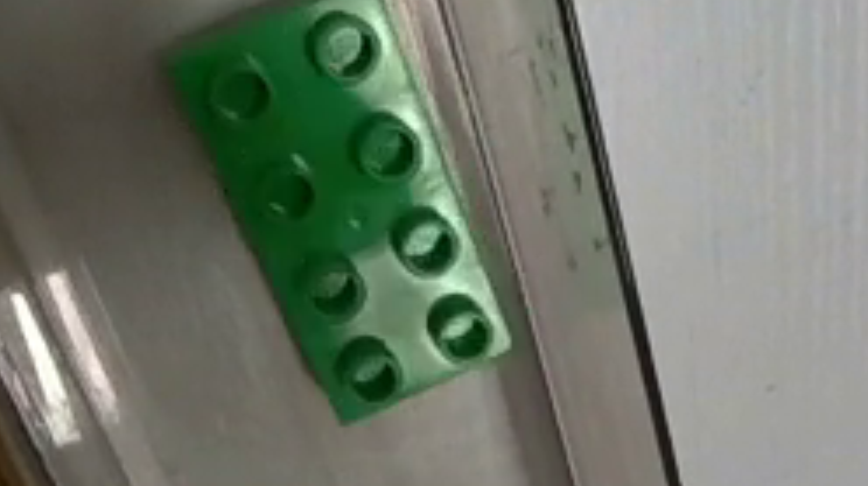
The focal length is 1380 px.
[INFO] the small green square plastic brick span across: 1.3 in
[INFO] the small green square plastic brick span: 2.5 in
